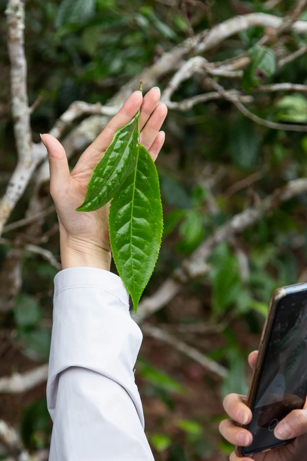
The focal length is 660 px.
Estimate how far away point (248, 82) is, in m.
0.833
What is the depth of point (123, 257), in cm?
65.7
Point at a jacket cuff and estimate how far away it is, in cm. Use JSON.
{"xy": [90, 282], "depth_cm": 68.7}
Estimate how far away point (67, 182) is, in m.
0.695
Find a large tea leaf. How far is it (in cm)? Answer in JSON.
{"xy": [136, 224], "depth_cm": 65.9}
